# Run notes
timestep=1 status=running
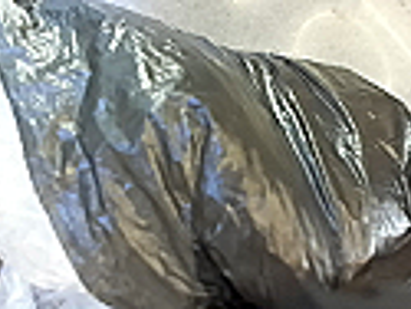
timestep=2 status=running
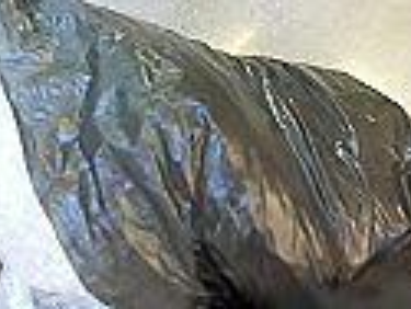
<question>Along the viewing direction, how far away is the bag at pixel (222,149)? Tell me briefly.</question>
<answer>Close to 0.122m.</answer>
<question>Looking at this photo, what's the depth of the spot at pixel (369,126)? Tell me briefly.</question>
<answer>It's 0.153m away.</answer>
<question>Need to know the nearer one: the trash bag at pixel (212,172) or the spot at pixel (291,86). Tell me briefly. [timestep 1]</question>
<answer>The trash bag at pixel (212,172) is closest.</answer>
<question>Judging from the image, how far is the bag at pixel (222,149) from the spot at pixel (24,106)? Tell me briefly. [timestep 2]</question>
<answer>Roughly 0.091m in a straight line.</answer>
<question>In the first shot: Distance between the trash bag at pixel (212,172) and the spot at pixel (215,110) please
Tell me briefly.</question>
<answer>Estimated: 0.028m.</answer>
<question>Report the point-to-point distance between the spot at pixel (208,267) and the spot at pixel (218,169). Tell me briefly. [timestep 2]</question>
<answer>Somewhere around 0.041m.</answer>
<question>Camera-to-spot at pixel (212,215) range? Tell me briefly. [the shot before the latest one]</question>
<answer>Estimated at 0.117m.</answer>
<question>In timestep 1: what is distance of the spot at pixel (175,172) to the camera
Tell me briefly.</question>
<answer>0.120m from the camera.</answer>
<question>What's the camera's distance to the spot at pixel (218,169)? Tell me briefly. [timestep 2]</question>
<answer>Close to 0.121m.</answer>
